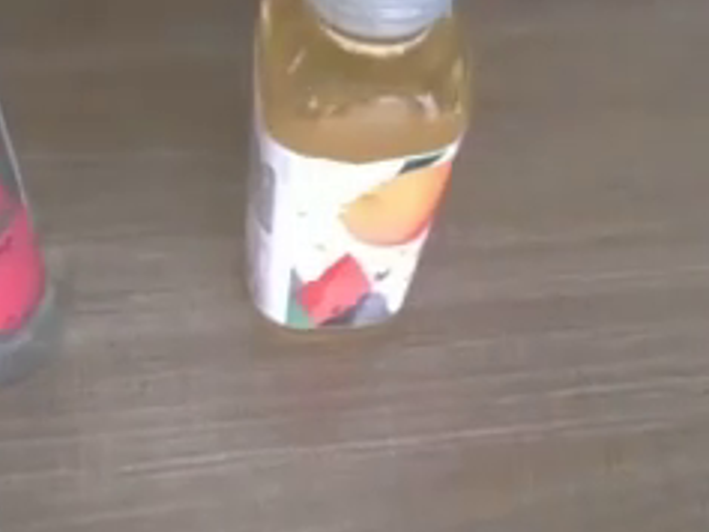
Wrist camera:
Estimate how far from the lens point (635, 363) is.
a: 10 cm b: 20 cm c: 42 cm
c: 42 cm
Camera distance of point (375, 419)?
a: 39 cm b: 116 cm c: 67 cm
a: 39 cm
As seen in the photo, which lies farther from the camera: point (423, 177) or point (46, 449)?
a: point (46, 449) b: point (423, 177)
a: point (46, 449)
